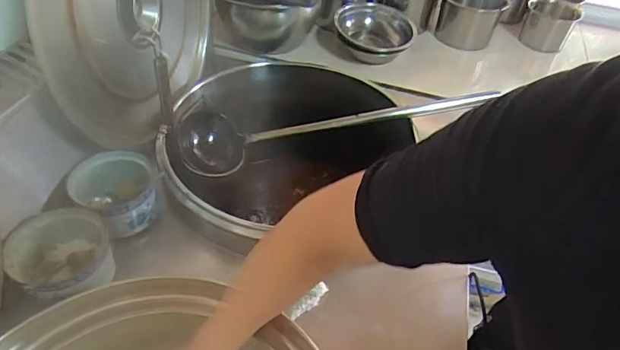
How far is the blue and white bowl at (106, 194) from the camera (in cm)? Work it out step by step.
Edges: (66, 192), (156, 192)
Real size ~ 13.9 cm
Size in the image = 156 - 66 = 90 px
Focal length ~ 440 px
Depth = focal length * real size / size in the image = 440 * 13.9 / 90 = 68.0 cm
